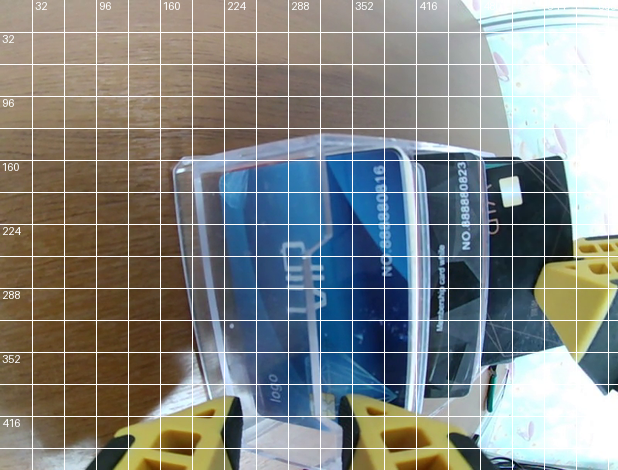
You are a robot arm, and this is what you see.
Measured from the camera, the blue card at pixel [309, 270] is 8.1 cm away.
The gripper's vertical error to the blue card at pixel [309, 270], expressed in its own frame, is 4.1 cm up.
